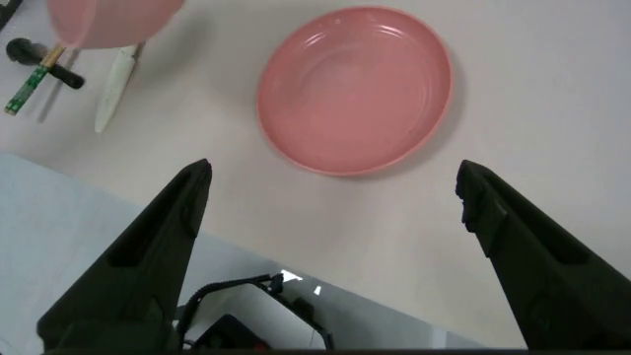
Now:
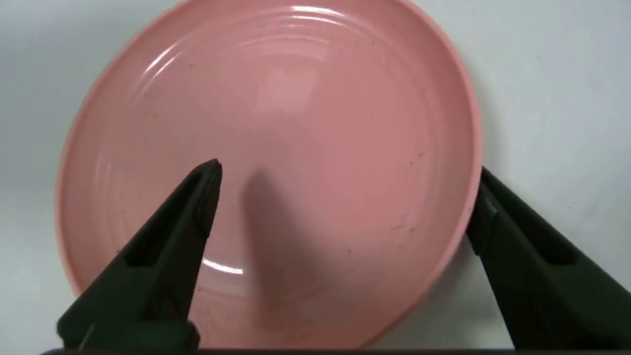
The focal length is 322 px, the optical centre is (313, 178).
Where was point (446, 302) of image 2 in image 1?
[428, 152]
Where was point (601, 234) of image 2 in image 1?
[490, 126]
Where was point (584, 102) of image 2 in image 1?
[495, 78]
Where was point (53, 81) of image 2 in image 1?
[244, 56]
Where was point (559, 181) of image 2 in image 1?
[478, 108]
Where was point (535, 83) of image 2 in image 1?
[477, 70]
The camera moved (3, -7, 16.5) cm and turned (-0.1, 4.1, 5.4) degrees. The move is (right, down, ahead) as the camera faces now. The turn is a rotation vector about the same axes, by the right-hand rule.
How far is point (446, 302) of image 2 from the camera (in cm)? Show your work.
Same point in image 1: (428, 152)
Lens distortion: small
With the camera's turn undone = (428, 152) rotated by (0.1, -4.1, -5.4) degrees = (400, 143)
Parallax in y = 143 - 302 = -159 px
Pixels from centre = 143 - 178 = -35 px
Depth = (focal length × move down - pixels from centre × move ahead) / parallax = (322 × (-7) - (-35) × 16.5) / (-159) = (-2254 - (-577.5)) / (-159) = -1676.5 / (-159) = 10.5 cm
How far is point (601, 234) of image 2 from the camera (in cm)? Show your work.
Same point in image 1: (490, 126)
Lens distortion: small
With the camera's turn undone = (490, 126) rotated by (0.1, -4.1, -5.4) degrees = (456, 112)
Parallax in x = 456 - 601 = -145 px
Pixels from centre = 456 - 313 = 143 px
Depth = (focal length × move right - pixels from centre × move ahead) / parallax = (322 × 3 - 143 × 16.5) / (-145) = (966 - 2359.5) / (-145) = -1393.5 / (-145) = 9.6 cm
